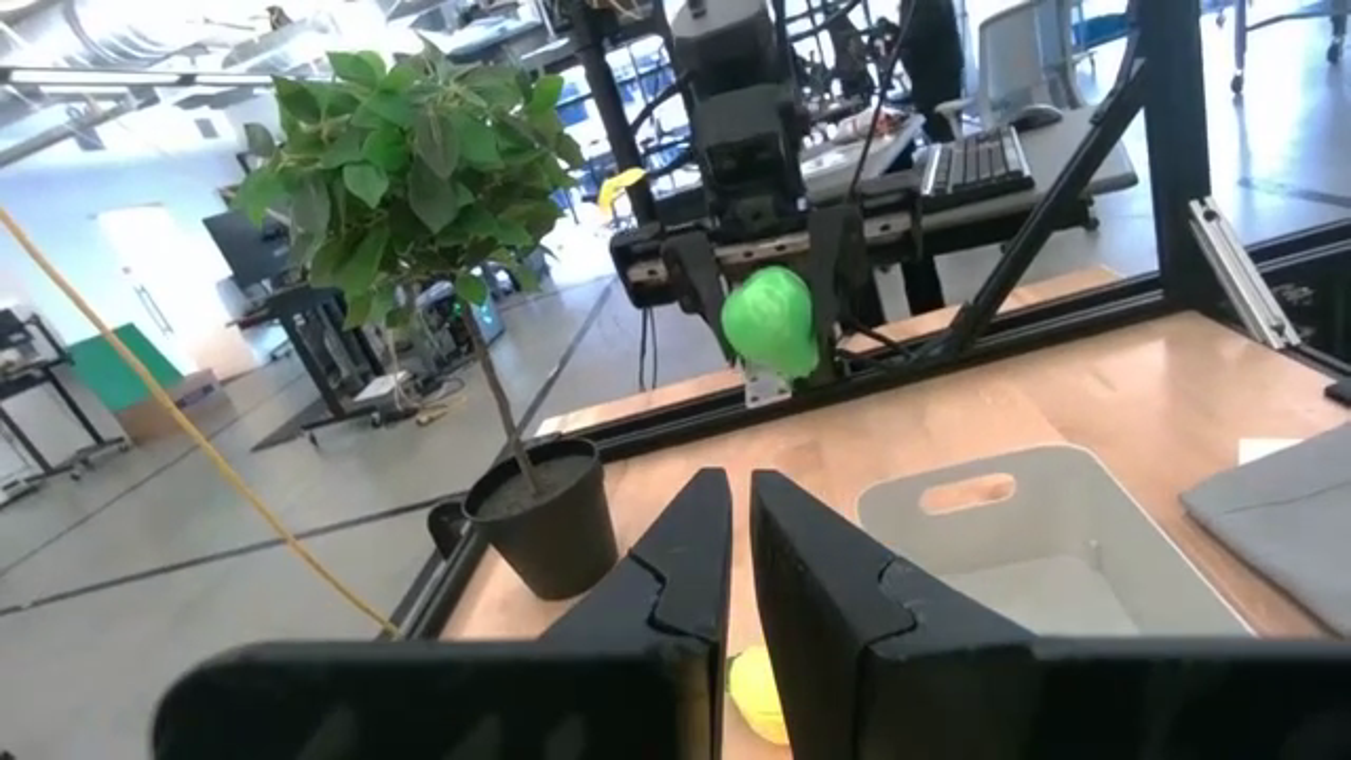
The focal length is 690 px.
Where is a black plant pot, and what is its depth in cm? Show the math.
Pixel: (552, 535)
Endpoints: (506, 558), (602, 473)
Span in the image = sqrt((602 - 506)^2 + (558 - 473)^2) = 128 px
True span ≈ 10.1 cm
Distance = focal length * true span / span in the image = 690 * 10.1 / 128 = 54.4 cm
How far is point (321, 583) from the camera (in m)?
2.69
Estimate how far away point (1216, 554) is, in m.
0.39
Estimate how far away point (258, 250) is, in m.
3.99
